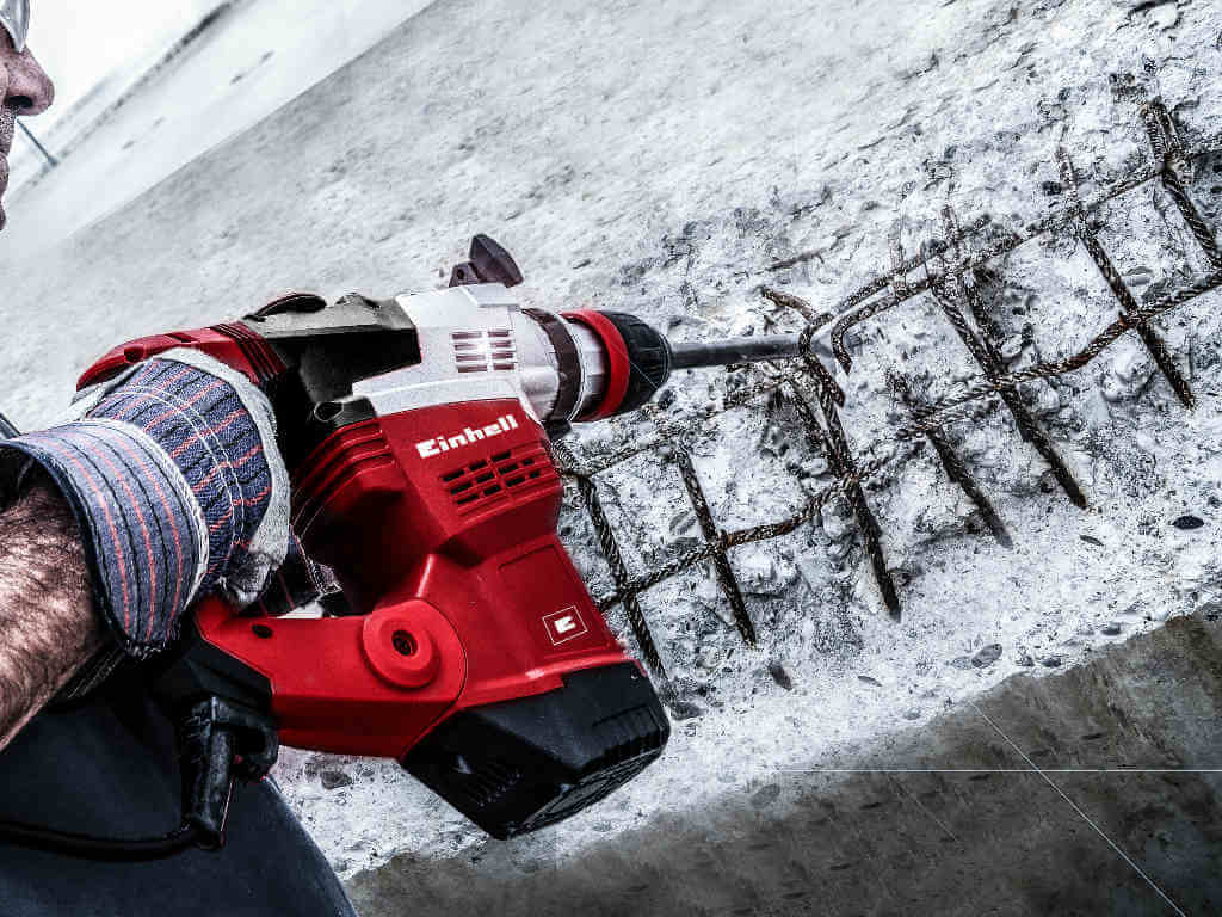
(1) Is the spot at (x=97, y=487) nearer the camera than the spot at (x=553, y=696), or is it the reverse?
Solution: spot at (x=97, y=487)
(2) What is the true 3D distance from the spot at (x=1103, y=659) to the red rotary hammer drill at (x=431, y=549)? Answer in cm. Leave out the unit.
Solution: 38.7
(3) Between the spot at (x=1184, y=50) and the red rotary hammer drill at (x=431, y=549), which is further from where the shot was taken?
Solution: spot at (x=1184, y=50)
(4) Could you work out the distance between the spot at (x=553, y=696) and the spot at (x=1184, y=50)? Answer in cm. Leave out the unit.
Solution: 62.6
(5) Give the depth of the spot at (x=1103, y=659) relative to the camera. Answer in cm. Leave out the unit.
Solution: 80.1
